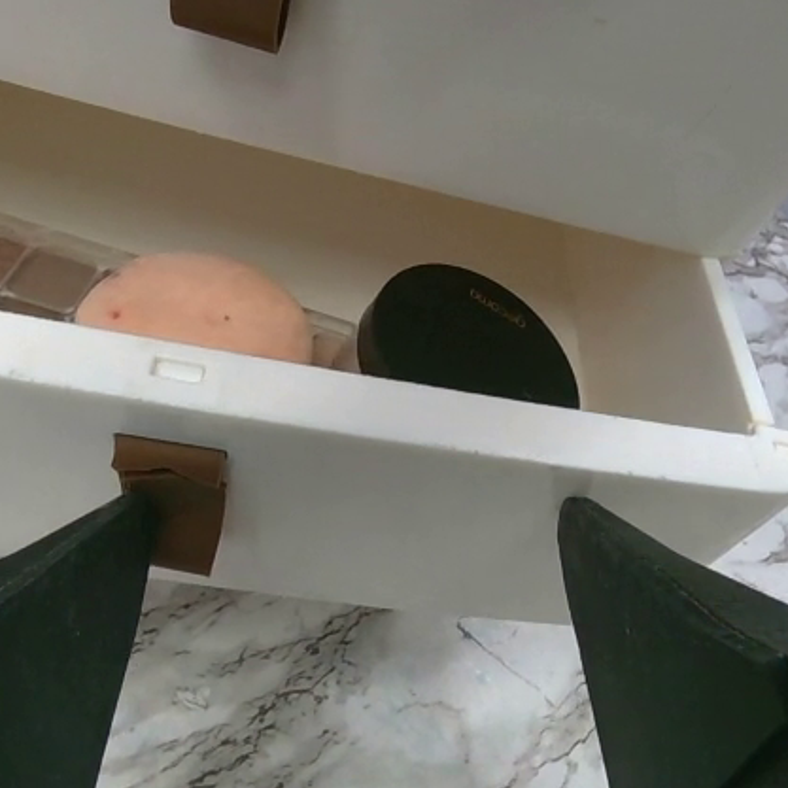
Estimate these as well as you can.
gripper too close to the round peach powder puff seen at (199,299). which way should it move sideways, left or right? Answer: right
left or right: which way must the marble seen at (291,732) be moved to line up with the gripper? Answer: right
Direction in the image for moving the round peach powder puff seen at (199,299) to the marble seen at (291,732)? Answer up or down. Answer: down
